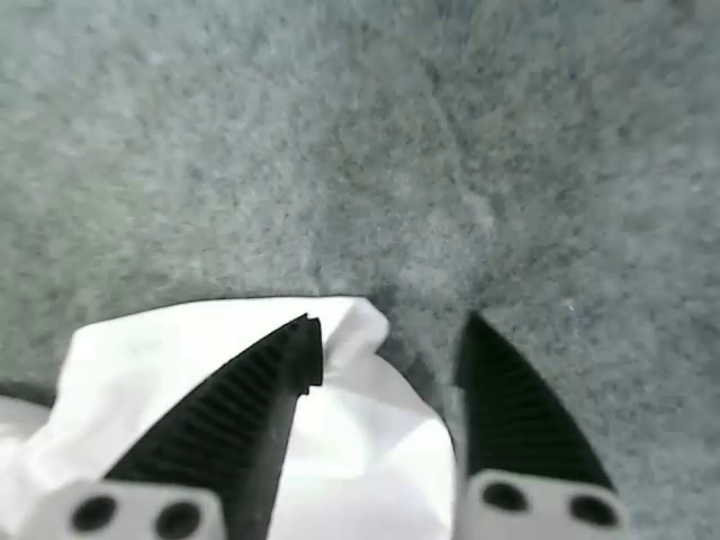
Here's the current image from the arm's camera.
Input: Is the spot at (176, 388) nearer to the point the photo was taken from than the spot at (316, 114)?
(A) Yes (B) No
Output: (B)
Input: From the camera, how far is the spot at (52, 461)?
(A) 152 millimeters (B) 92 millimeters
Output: (A)
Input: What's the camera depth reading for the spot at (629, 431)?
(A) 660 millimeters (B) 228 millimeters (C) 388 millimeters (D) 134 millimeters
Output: (D)
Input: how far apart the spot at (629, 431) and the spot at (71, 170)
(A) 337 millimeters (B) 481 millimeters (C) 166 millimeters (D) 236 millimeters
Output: (C)
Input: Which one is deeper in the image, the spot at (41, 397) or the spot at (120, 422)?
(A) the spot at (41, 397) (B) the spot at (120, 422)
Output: (A)
